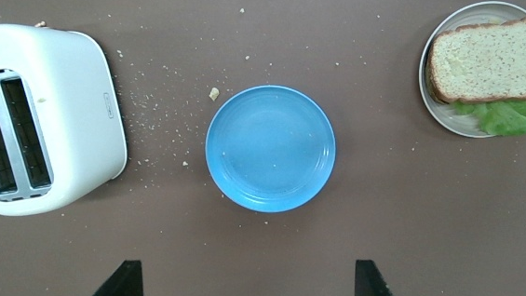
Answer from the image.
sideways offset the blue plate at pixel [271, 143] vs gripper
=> It's 0.7cm to the right.
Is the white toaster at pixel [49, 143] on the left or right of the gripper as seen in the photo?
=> The white toaster at pixel [49, 143]? left.
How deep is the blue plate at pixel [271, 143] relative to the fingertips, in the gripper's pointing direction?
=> 40.3cm forward.
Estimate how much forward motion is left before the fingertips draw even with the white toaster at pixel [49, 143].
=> 24.2cm more.
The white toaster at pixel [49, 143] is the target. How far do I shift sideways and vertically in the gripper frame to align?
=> Move 24.2cm to the left and 2.7cm up.
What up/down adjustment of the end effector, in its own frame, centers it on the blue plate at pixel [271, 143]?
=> A correction of 0.8cm up.
